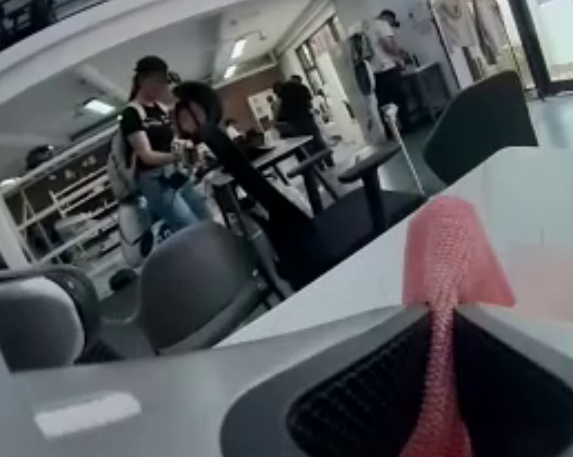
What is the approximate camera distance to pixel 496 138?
0.861m

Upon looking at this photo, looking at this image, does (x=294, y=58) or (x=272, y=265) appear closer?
(x=272, y=265)

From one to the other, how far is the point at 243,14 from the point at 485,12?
3.642 meters

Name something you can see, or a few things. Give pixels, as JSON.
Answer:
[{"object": "cloth", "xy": [449, 256]}]

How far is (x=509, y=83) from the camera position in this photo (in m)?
0.791

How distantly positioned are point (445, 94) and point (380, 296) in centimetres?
390.4

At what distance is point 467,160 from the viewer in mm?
889

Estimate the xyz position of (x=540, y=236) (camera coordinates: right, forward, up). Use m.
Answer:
(0.232, 0.261, -0.019)

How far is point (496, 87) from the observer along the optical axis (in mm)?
799

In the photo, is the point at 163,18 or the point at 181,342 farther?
the point at 163,18

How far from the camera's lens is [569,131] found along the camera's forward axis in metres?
1.698

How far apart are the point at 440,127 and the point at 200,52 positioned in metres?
5.918

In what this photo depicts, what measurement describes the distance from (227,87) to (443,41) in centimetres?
427.5

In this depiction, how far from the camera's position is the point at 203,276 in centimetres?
103.1

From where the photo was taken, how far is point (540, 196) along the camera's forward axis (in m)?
0.306

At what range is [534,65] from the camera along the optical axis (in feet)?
7.672

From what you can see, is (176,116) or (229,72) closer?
(176,116)

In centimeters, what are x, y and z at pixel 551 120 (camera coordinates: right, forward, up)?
(202.7, 198.4, 79.5)
